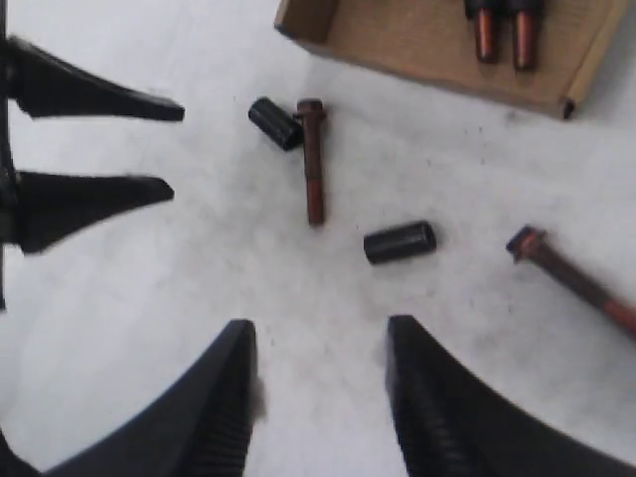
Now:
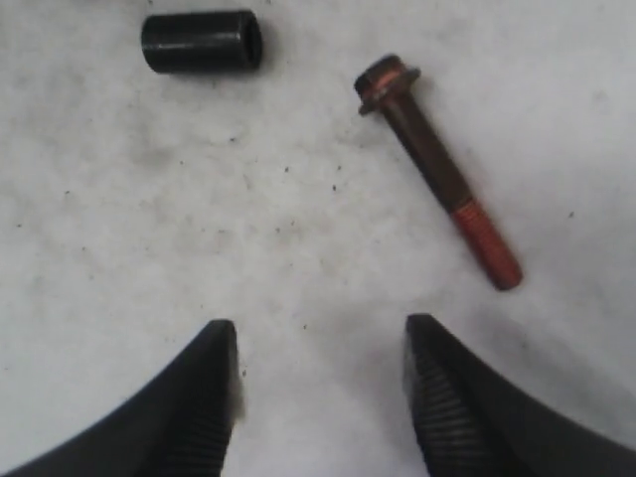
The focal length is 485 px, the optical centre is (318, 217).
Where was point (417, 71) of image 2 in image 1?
[545, 231]
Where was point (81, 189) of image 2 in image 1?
[336, 348]
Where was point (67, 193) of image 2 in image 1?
[326, 352]
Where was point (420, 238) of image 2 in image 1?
[583, 332]
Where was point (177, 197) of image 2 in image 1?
hidden
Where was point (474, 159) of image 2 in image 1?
[602, 272]
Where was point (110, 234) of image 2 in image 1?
[361, 374]
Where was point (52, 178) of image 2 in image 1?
[315, 345]
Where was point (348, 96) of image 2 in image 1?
[500, 251]
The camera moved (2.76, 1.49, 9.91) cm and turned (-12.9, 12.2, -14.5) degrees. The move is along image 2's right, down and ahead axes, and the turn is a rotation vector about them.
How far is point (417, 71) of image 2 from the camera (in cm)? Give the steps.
In image 1: (545, 231)
Lens distortion: small
Without the rotation = (545, 231) rotated by (12.9, -12.2, 14.5) degrees = (434, 165)
Shift in y = 165 − 71 = 94 px
Pixels from centre = 165 − 217 = -52 px
Depth = (focal length × move down − pixels from centre × move ahead) ÷ shift = (485 × 1.49 − (-52) × 9.91) ÷ 94 = (722.65 − (-515.32)) ÷ 94 = 1237.97 ÷ 94 = 13.2 cm
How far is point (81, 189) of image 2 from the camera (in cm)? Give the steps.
In image 1: (336, 348)
Lens distortion: small
Without the rotation = (336, 348) rotated by (12.9, -12.2, 14.5) degrees = (214, 225)
Shift in x = 214 − 81 = 133 px
Pixels from centre = 214 − 318 = -104 px
Depth = (focal length × move right − pixels from centre × move ahead) ÷ shift = (485 × 2.76 − (-104) × 9.91) ÷ 133 = (1338.6 − (-1030.64)) ÷ 133 = 2369.24 ÷ 133 = 17.8 cm
